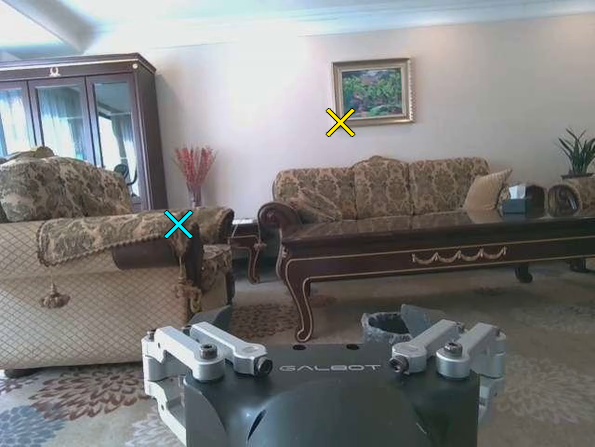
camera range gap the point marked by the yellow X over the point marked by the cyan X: 2.3m
